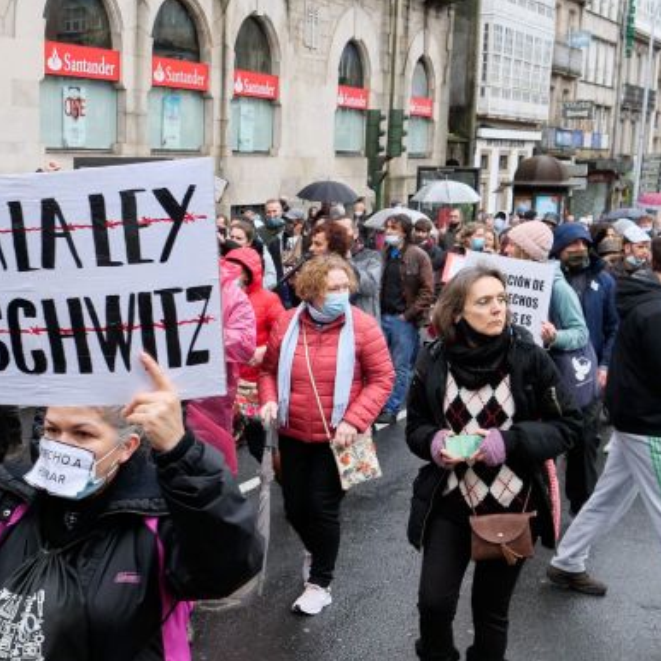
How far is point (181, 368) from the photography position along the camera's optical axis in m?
2.29

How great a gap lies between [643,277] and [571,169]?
41400 millimetres

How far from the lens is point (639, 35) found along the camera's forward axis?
60831mm

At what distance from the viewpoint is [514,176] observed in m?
42.7

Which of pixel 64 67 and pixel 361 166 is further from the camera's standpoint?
pixel 361 166

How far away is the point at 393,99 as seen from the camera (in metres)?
32.5

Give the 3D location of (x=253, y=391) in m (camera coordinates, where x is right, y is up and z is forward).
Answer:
(-0.49, -0.39, 6.92)

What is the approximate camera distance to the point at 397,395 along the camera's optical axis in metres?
10.7

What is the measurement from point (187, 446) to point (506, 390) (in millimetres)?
2209

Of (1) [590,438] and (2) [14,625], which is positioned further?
(1) [590,438]

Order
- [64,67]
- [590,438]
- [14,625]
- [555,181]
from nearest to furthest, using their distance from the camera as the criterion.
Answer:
[14,625] < [590,438] < [64,67] < [555,181]

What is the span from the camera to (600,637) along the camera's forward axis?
17.8ft

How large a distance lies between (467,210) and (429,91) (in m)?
4.09

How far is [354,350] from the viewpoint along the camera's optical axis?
5.51 m

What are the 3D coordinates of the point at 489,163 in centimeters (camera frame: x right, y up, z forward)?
(608, 643, 4246)

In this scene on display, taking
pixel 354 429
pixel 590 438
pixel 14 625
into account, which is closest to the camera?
pixel 14 625

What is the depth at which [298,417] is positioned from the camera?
541 cm

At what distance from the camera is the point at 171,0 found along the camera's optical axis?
21.8 metres

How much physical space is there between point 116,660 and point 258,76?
23612 mm

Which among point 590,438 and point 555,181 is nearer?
point 590,438

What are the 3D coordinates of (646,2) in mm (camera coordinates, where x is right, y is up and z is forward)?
(17531, 18251, 62358)

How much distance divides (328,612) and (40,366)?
3.51m

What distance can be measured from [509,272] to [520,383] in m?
1.82
